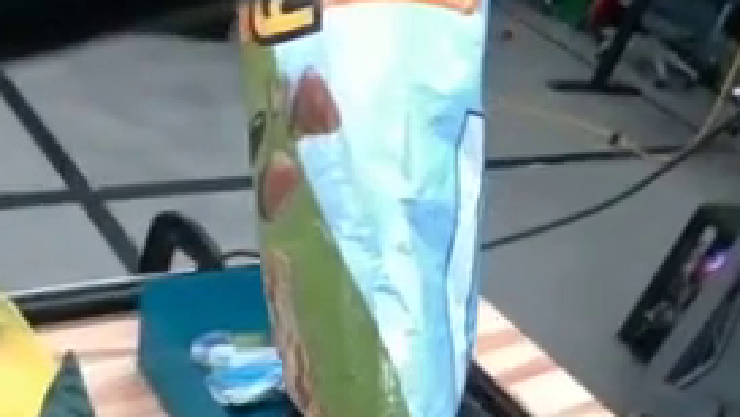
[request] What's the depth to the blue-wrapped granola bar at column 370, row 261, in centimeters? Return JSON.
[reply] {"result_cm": 8.6}
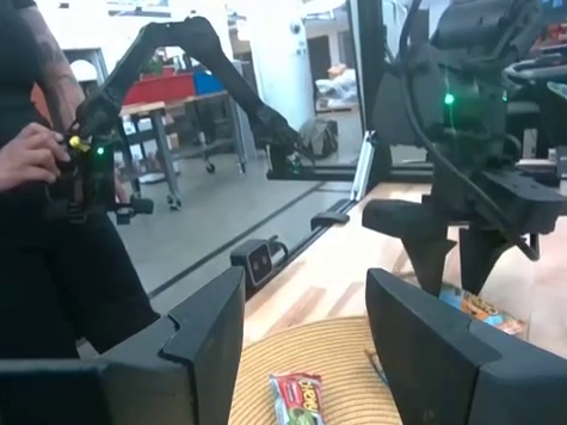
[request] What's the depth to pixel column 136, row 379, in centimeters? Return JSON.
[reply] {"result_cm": 4.0}
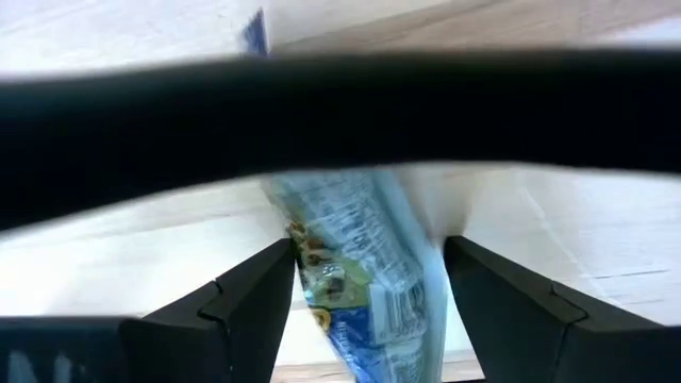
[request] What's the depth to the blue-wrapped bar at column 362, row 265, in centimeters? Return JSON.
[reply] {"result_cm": 10.5}
